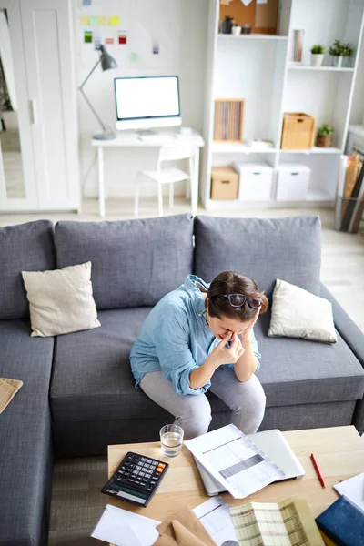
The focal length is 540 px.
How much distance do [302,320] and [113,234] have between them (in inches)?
36.9

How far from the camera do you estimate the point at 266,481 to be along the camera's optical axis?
1.62m

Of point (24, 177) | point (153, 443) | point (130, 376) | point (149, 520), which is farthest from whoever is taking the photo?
point (24, 177)

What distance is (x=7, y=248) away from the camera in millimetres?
2375

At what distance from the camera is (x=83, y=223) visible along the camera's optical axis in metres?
2.48

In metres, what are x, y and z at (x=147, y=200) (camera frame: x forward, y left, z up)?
(5.19, 0.33, 0.70)

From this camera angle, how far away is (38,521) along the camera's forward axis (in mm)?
1564

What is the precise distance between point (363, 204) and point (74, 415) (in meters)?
3.35

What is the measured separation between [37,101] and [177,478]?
3461 mm

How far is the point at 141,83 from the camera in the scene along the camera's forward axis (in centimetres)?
455

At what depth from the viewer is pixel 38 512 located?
1578 mm

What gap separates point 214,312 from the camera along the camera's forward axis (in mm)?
1750

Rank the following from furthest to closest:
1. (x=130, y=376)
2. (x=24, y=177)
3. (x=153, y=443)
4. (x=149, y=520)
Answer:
(x=24, y=177) > (x=130, y=376) > (x=153, y=443) > (x=149, y=520)

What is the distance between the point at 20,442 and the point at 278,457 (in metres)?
0.84

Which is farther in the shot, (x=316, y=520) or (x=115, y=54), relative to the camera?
(x=115, y=54)

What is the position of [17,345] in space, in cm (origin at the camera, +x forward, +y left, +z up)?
(224, 69, -30)

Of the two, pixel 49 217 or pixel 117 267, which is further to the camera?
pixel 49 217

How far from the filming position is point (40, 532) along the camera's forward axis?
1.59 m

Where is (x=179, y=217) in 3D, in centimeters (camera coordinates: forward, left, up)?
(256, 1, 26)

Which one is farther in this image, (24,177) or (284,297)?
(24,177)

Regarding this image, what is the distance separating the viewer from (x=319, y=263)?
2.62m

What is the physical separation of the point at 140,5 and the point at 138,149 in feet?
3.99

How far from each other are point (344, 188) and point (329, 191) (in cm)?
68
